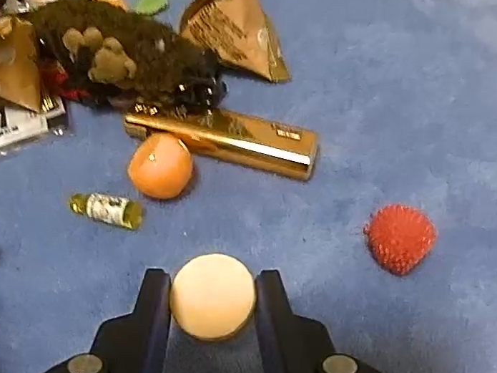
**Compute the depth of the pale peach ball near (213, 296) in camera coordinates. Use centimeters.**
11 cm

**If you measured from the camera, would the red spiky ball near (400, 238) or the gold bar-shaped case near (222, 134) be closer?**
The red spiky ball

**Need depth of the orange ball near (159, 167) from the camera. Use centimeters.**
16 cm

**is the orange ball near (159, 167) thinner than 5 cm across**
Yes

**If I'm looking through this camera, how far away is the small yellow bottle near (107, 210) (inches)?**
6 in

